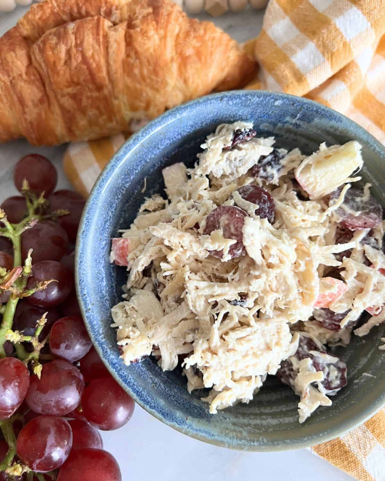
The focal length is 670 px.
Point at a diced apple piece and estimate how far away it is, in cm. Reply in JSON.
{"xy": [329, 168], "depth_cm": 26.8}
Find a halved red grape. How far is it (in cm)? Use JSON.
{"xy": [318, 364], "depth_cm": 26.2}
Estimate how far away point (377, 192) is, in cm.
27.4
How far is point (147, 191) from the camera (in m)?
0.291
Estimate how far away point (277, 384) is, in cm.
27.8
